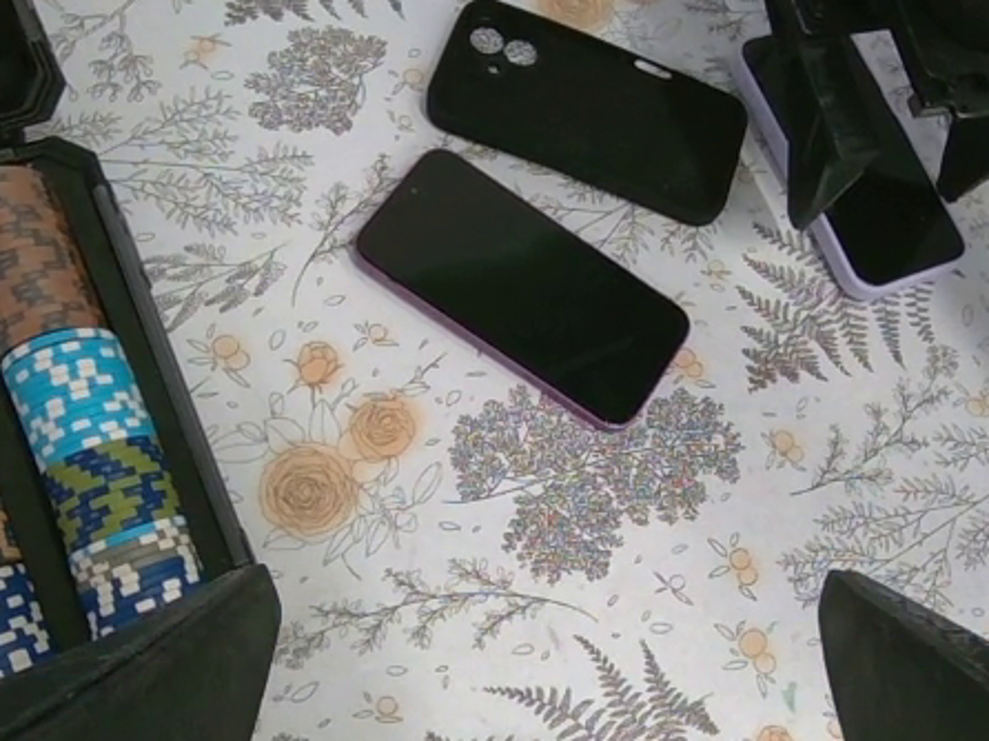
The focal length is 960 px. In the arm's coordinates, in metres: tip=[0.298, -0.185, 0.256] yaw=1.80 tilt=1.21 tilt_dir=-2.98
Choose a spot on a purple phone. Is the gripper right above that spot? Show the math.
Purple phone: pixel (457, 240)
Going straight down, the gripper lands at: (421, 713)
Gap right in the picture ≈ 0.005 m
Gap up in the picture ≈ 0.205 m
Picture right, in the arm's axes = (cos(yaw), sin(yaw)) = (cos(1.80), sin(1.80)) = (-0.227, 0.974)
Picture up, in the arm's axes = (-sin(yaw), cos(yaw)) = (-0.974, -0.227)
Move = gap right × picture right + gap up × picture up = 0.005 × (-0.227, 0.974) + 0.205 × (-0.974, -0.227) = (-0.201, -0.042) m
Target = tip + move = (0.298, -0.185) + (-0.201, -0.042) = (0.097, -0.227) m
Distance to move = √((-0.201)² + (-0.042)²) = 0.205 m
Lined up (within 0.02 m)? 0.205 ≥ 0.02, so no
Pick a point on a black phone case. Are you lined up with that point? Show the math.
Black phone case: pixel (595, 112)
Going straight down, the gripper lands at: (421, 713)
Gap right in the picture ≈ 0.069 m
Gap up in the picture ≈ 0.286 m
Picture right, in the arm's axes = (cos(yaw), sin(yaw)) = (cos(1.80), sin(1.80)) = (-0.227, 0.974)
Picture up, in the arm's axes = (-sin(yaw), cos(yaw)) = (-0.974, -0.227)
Move = gap right × picture right + gap up × picture up = 0.069 × (-0.227, 0.974) + 0.286 × (-0.974, -0.227) = (-0.294, 0.002) m
Target = tip + move = (0.298, -0.185) + (-0.294, 0.002) = (0.004, -0.183) m
Distance to move = √((-0.294)² + 0.002²) = 0.294 m
Lined up (within 0.02 m)? 0.294 ≥ 0.02, so no
